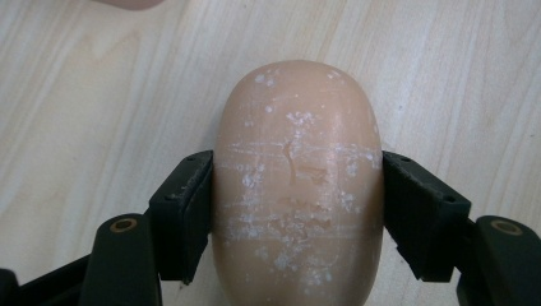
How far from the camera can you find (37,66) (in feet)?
0.42

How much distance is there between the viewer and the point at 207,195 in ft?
0.27

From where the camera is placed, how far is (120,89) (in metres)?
0.13

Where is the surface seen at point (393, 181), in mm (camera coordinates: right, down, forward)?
(37, 9, 83)

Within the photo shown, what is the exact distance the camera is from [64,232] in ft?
0.40

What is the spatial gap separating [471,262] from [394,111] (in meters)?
0.08

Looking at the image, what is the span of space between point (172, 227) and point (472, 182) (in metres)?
0.13

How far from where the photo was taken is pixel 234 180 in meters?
0.08

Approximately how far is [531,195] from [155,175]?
16.7cm

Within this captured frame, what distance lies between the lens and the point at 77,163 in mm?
124

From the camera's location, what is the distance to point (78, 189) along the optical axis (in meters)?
0.12

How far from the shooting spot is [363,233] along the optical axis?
77 millimetres

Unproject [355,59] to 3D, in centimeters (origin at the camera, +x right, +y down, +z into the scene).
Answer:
(4.0, -4.3, 12.8)

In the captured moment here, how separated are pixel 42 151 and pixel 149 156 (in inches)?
1.95

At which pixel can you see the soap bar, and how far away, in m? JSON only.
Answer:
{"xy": [297, 185], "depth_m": 0.074}

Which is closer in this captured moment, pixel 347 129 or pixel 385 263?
pixel 347 129

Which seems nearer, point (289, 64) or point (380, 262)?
point (289, 64)
